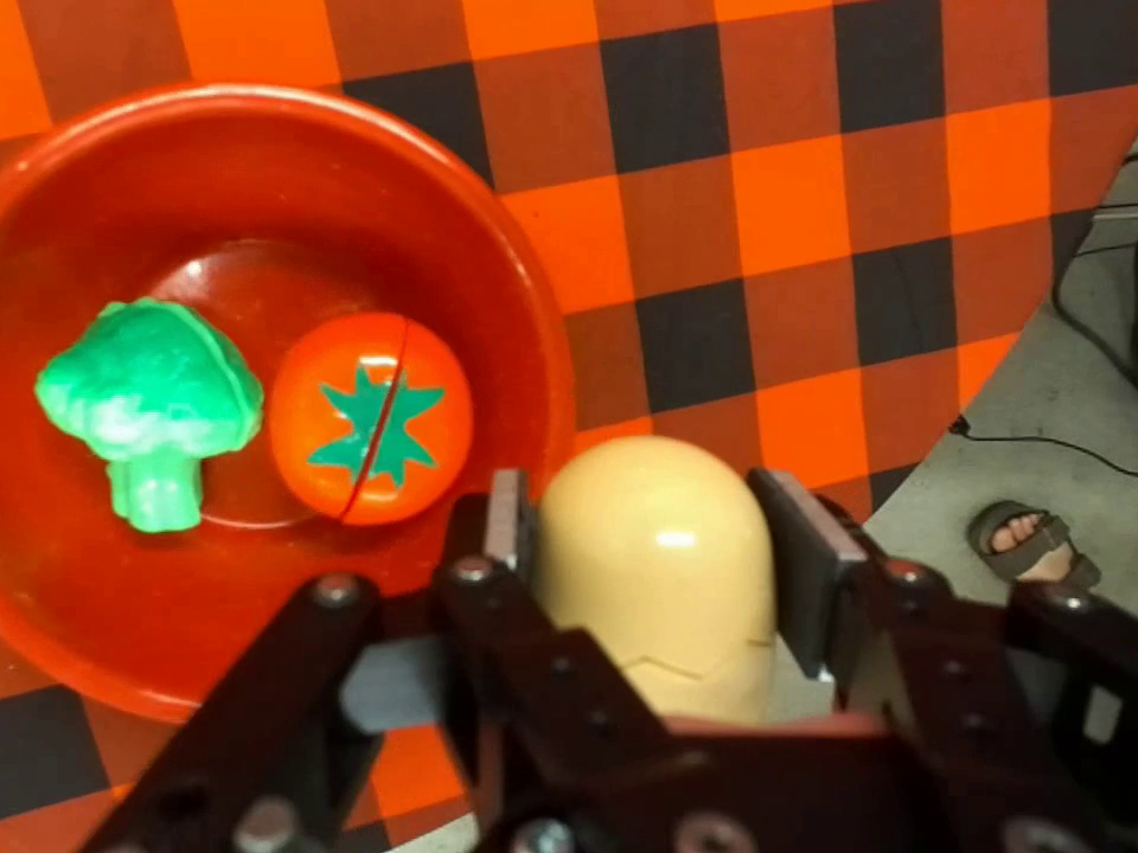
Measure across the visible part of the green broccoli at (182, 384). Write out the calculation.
Actual size ≈ 4.3 cm
Edges: (106, 459), (229, 340)
Size in pixels = sqrt((229 - 106)^2 + (459 - 340)^2) = 171 px
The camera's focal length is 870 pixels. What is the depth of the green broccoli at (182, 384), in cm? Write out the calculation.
Depth = focal length * actual size / size in pixels = 870 * 4.3 / 171 = 21.9 cm
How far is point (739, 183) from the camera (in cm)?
28.7
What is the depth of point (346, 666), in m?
0.105
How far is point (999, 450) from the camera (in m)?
1.322
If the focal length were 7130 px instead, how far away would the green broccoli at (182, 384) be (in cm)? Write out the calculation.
Depth = focal length * actual size / size in pixels = 7130 * 4.3 / 171 = 179.3 cm
